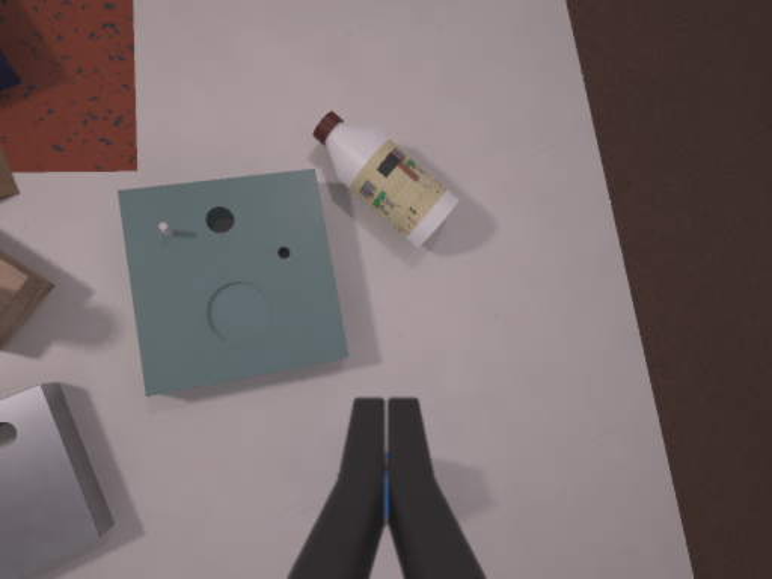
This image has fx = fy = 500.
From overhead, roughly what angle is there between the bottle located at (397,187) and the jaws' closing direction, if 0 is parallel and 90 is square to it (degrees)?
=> Around 39°.
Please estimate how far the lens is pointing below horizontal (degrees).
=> Around 76°.
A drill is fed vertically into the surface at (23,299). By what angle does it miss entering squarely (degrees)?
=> Around 90°.
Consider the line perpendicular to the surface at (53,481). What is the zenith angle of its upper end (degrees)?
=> Around 0°.
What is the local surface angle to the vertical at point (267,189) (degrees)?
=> Around 90°.
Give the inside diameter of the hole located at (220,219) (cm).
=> Around 2.4 centimetres.
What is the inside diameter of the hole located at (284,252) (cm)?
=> Around 1.1 centimetres.
